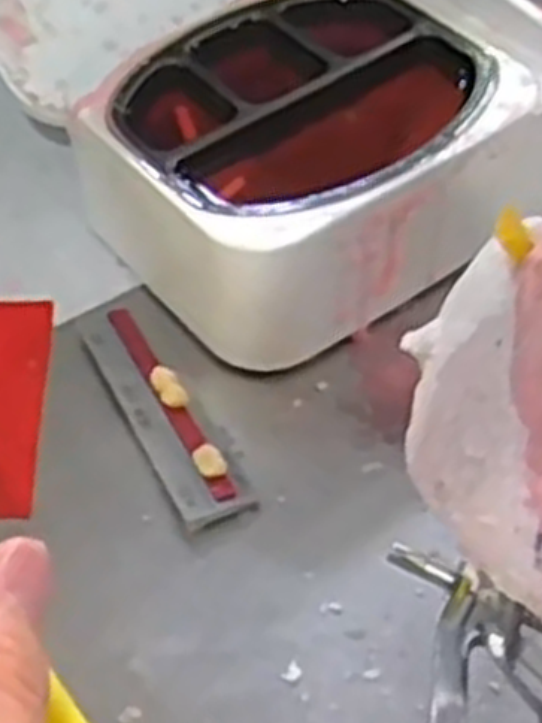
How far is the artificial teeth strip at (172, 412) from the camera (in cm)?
34.4
